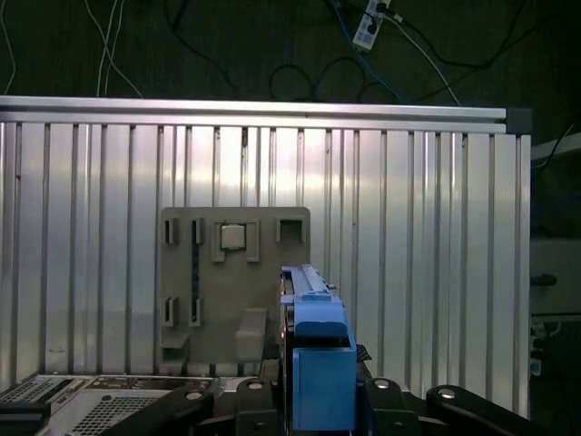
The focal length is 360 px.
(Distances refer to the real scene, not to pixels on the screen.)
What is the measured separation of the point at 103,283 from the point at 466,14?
1.567 m

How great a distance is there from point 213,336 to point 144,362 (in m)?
0.106

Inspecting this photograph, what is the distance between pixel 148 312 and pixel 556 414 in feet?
5.181

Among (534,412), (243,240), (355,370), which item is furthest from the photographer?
(534,412)

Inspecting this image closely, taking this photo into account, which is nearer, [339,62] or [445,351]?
[445,351]

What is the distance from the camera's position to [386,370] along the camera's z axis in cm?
51.3

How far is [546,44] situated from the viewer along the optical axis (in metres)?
1.393

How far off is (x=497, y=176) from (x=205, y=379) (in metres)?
0.506

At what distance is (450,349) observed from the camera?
1.696 ft

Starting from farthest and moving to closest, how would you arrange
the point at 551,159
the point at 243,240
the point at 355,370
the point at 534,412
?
the point at 534,412
the point at 551,159
the point at 243,240
the point at 355,370

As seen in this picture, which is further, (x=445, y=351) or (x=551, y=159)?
(x=551, y=159)

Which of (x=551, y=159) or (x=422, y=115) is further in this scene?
(x=551, y=159)

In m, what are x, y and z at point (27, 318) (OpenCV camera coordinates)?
(-0.368, 0.136, 0.502)

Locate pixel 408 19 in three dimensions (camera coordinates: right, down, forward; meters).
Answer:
(0.463, -0.778, 1.370)

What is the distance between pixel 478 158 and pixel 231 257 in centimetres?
38.5

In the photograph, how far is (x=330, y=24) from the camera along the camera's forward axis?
1.360m

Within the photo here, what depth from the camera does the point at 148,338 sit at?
0.506m

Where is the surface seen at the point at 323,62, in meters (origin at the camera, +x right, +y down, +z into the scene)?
(0.134, -0.607, 1.362)

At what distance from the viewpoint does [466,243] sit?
0.520 meters

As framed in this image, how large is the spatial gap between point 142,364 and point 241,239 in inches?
8.97

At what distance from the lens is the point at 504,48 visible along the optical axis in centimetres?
138.7

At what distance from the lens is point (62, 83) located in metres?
1.350

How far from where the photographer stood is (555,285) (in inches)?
37.84
